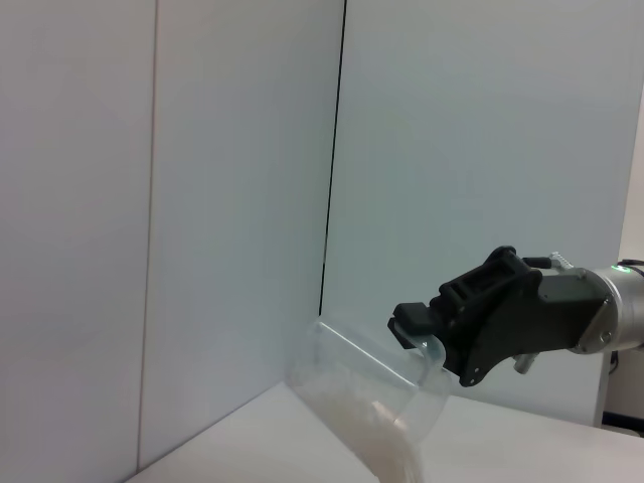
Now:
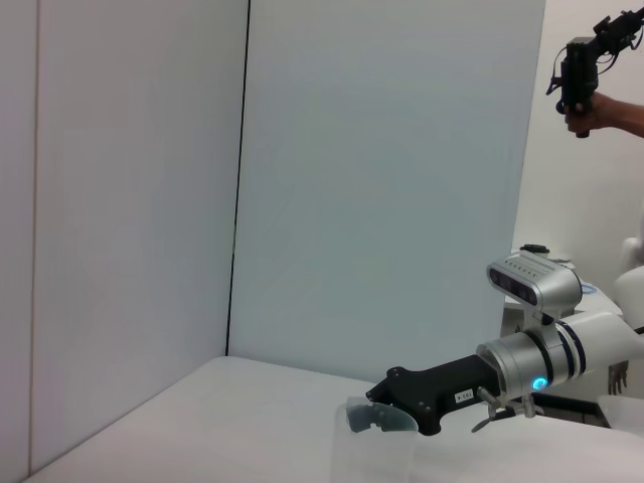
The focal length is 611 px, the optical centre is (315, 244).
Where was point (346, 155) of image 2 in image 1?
[440, 158]
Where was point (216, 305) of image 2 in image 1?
[307, 307]
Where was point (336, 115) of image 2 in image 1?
[430, 117]
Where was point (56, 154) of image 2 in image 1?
[167, 160]
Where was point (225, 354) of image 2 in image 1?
[315, 356]
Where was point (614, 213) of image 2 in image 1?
out of view
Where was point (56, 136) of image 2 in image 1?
[167, 142]
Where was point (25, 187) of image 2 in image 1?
[139, 191]
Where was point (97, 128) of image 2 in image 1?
[202, 134]
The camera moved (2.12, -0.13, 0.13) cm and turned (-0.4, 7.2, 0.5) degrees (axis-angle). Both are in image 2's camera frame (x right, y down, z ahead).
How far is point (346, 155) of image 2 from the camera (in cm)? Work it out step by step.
In image 1: (440, 158)
Lens distortion: small
With the camera's turn undone = (440, 158) rotated by (0.4, -7.2, -0.5) degrees = (361, 154)
Disparity in x = 361 - 346 = 15 px
Pixels from centre = 361 - 315 = 46 px
Depth = (focal length * move right - pixels from centre * move ahead) / disparity = (611 * 2.12 - 46 * 0.13) / 15 = (1295.32 - 5.98) / 15 = 1289.34 / 15 = 86.0 cm
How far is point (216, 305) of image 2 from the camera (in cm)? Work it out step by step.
In image 1: (307, 307)
Lens distortion: small
With the camera's turn undone = (307, 307) rotated by (0.4, -7.2, -0.5) degrees = (230, 304)
Disparity in x = 230 - 216 = 14 px
Pixels from centre = 230 - 315 = -85 px
Depth = (focal length * move right - pixels from centre * move ahead) / disparity = (611 * 2.12 - (-85) * 0.13) / 14 = (1295.32 - (-11.05)) / 14 = 1306.37 / 14 = 93.3 cm
